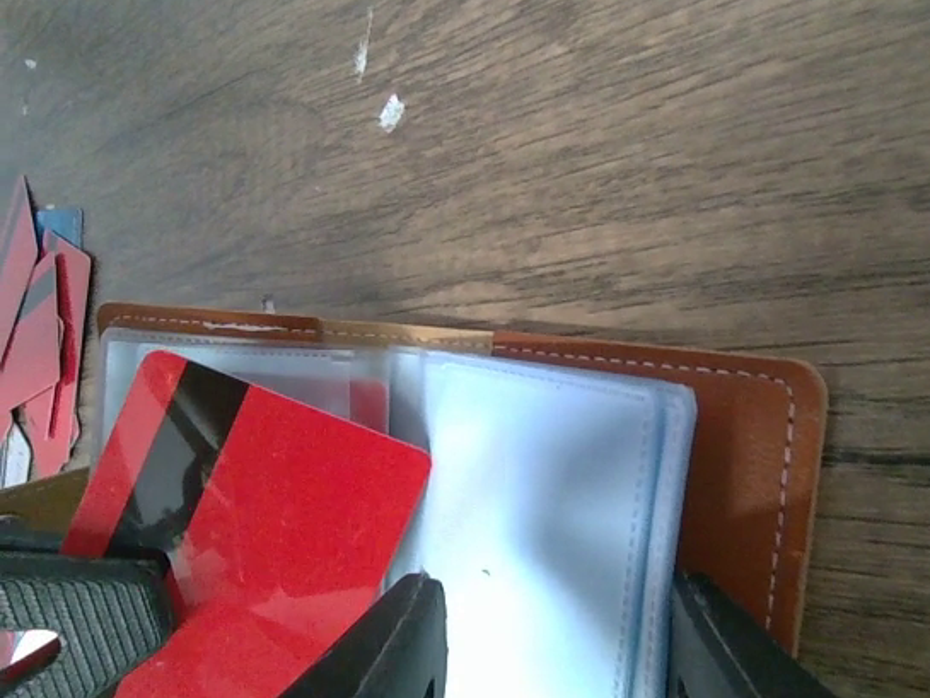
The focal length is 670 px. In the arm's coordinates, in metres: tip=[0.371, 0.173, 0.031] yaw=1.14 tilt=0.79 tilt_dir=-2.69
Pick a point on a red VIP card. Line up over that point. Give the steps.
Red VIP card: pixel (275, 502)
Where the gripper would land: (580, 602)
Offset right in the picture ≈ -0.054 m
Offset up in the picture ≈ 0.012 m
Picture right, in the arm's axes = (cos(yaw), sin(yaw)) = (cos(1.14), sin(1.14)) = (0.418, 0.909)
Picture up, in the arm's axes = (-sin(yaw), cos(yaw)) = (-0.909, 0.418)
Move = offset right · picture right + offset up · picture up = -0.054 · (0.418, 0.909) + 0.012 · (-0.909, 0.418) = (-0.033, -0.044) m
Target = tip + move = (0.371, 0.173) + (-0.033, -0.044) = (0.338, 0.129) m
Distance to move = √((-0.033)² + (-0.044)²) = 0.055 m
Lined up before moving (within 0.02 m)? 0.055 ≥ 0.02, so no
